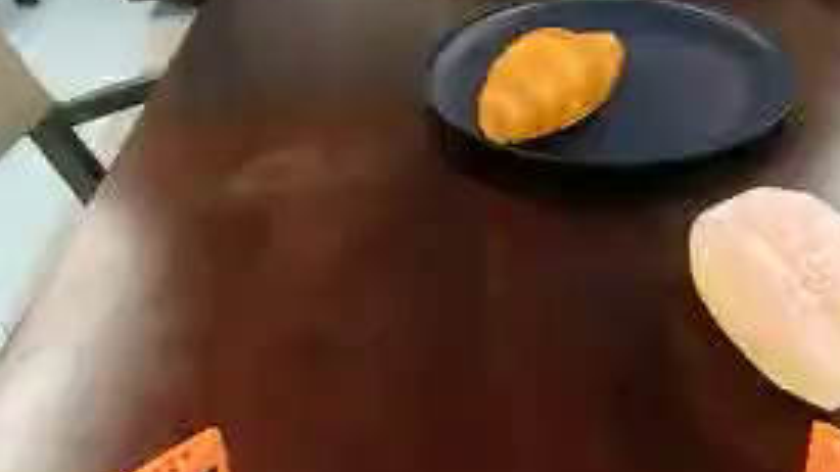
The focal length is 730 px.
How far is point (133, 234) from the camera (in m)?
0.409
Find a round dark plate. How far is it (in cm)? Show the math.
Position in the image: (709, 81)
Opposite edges: (427, 81), (792, 81)
Span in the image = 792 - 427 = 365 px
Real span ≈ 24.8 cm
Distance = focal length · real span / span in the image = 730 · 24.8 / 365 = 49.6 cm
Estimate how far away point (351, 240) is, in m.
0.401
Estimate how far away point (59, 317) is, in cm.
36.3
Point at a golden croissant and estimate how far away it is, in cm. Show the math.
Position in the image: (553, 75)
Opposite edges: (551, 29), (551, 133)
Span in the image = 133 - 29 = 104 px
Real span ≈ 6.6 cm
Distance = focal length · real span / span in the image = 730 · 6.6 / 104 = 46.3 cm
